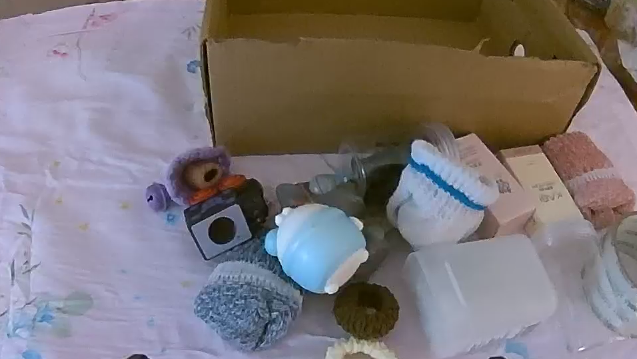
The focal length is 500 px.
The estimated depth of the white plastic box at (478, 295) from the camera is 280 mm.
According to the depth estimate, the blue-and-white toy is 254 mm from the camera.
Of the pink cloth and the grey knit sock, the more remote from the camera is the pink cloth.
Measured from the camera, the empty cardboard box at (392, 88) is 325 mm away.
